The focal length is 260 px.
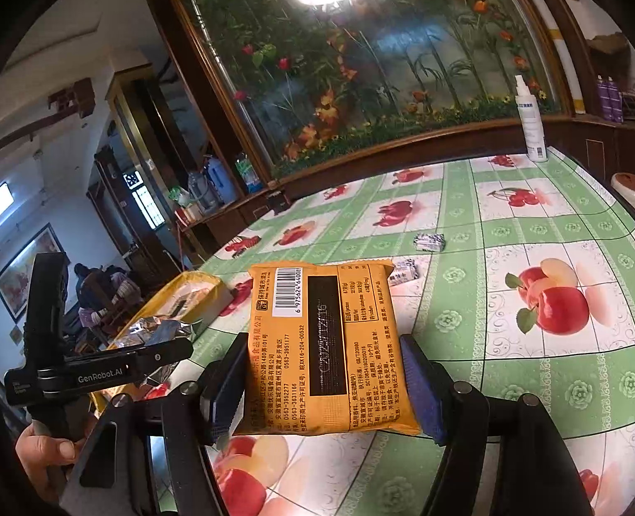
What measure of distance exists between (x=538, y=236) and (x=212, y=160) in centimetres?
191.8

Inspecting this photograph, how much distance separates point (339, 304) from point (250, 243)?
1.599ft

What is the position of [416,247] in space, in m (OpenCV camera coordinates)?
(0.112, -0.013, 0.276)

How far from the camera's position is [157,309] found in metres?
0.433

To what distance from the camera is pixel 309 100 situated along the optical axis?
120.8cm

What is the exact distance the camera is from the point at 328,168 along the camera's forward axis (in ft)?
4.389

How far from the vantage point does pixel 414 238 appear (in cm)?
27.7

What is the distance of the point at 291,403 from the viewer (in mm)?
87

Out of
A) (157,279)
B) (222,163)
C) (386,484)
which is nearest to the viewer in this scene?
(386,484)

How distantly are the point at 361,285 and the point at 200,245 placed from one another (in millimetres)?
2319

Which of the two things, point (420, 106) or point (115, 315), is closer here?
point (420, 106)

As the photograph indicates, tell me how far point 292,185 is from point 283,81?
0.653 metres

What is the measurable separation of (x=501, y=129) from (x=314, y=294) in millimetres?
1236

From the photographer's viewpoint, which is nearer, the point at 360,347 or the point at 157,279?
the point at 360,347

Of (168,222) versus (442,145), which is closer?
(442,145)

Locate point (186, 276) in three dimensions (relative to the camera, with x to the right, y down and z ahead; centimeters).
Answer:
(-26.7, 3.4, 47.0)

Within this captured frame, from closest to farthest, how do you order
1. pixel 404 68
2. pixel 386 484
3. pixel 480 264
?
1. pixel 386 484
2. pixel 480 264
3. pixel 404 68

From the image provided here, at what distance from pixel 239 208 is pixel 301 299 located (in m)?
1.610

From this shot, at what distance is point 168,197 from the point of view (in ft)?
6.467

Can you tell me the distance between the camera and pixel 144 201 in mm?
4057

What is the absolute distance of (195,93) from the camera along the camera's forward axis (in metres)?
1.367

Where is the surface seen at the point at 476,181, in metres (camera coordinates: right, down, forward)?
(0.270, -0.135, 0.361)

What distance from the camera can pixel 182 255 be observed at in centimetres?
242.3
